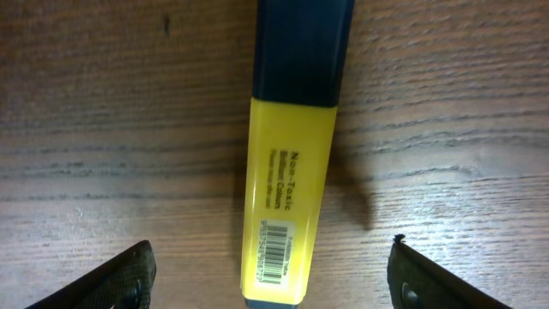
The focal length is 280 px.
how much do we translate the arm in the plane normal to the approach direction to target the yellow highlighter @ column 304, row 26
0.8 centimetres right; 7.1 centimetres up

